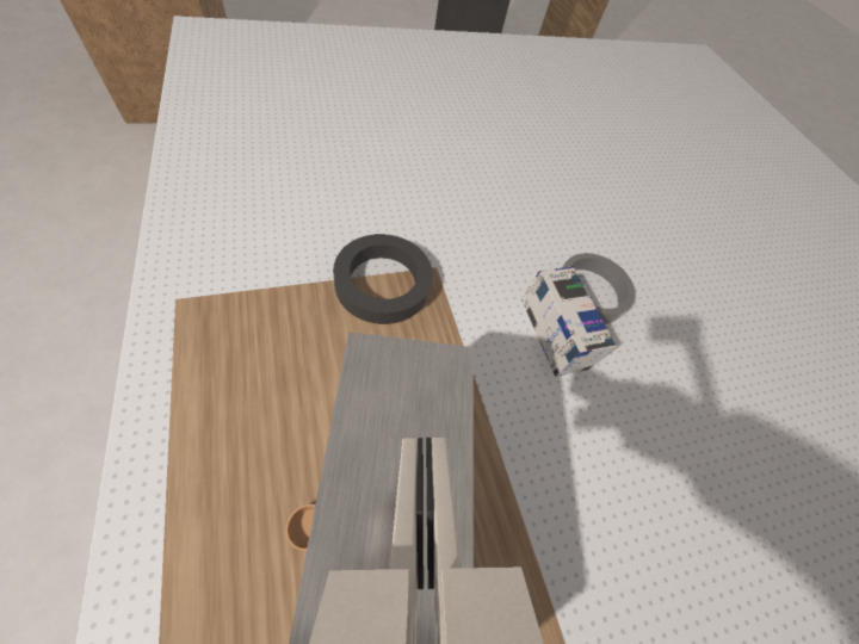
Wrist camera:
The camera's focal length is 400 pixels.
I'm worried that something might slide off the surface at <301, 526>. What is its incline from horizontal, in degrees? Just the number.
1
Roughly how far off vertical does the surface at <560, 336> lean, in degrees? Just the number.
0
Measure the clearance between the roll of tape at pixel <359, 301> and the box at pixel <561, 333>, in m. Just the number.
0.112
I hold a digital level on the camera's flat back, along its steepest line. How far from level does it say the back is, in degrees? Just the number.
32
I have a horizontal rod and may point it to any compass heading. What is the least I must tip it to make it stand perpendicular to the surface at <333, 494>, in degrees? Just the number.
90
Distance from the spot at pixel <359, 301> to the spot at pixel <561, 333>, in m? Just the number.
0.212
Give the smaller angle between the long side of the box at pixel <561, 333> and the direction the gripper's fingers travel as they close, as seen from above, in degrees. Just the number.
76
